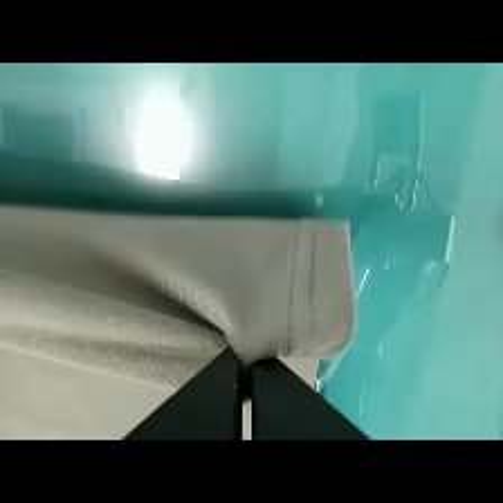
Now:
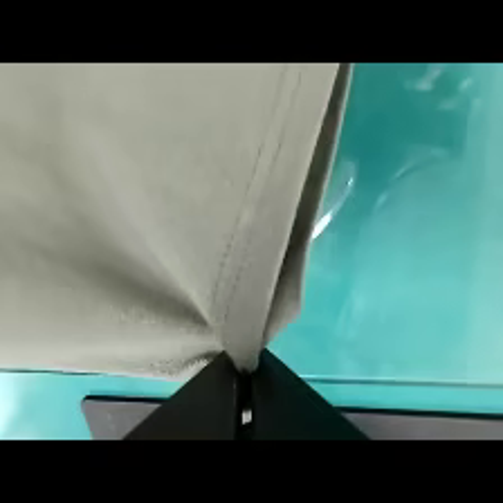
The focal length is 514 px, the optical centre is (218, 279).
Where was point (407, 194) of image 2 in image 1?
out of view
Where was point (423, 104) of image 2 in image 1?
out of view
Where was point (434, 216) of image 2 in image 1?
out of view
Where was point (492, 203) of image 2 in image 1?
out of view
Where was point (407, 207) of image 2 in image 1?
out of view
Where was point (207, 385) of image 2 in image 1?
on the gripper
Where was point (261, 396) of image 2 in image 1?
on the gripper
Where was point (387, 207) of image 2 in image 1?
out of view
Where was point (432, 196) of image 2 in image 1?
out of view
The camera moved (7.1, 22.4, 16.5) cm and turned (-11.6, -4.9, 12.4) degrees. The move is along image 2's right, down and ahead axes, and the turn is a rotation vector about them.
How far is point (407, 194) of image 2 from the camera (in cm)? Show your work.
In image 1: out of view, so can't triangulate
Depth: about 24.1 cm
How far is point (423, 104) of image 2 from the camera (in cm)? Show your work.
In image 1: out of view, so can't triangulate
Depth: about 22.0 cm
